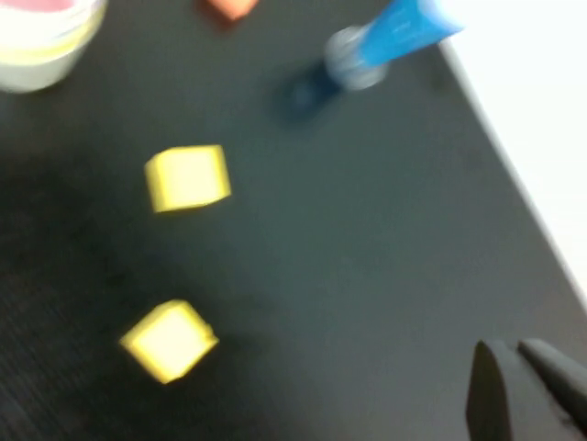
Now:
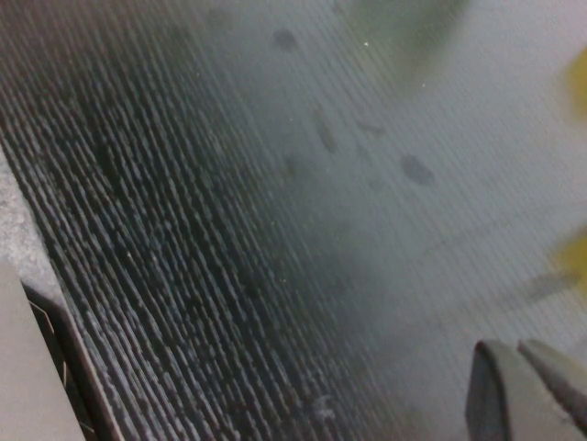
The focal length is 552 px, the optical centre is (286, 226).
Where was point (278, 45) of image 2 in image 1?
out of view
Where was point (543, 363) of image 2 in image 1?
on the gripper
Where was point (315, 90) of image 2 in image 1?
out of view
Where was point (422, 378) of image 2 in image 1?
out of view
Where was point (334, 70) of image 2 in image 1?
out of view
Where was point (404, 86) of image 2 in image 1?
out of view
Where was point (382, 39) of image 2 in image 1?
out of view
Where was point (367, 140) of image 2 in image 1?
out of view
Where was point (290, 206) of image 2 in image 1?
out of view
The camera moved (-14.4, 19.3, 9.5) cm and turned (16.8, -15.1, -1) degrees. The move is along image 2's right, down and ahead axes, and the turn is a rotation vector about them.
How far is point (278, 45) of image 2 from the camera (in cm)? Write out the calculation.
Match in image 1: out of view, so can't triangulate
Estimated depth ≈ 24.6 cm
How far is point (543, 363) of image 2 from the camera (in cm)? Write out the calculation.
Match in image 1: it moves with the camera, so can't triangulate
Estimated depth ≈ 10.0 cm
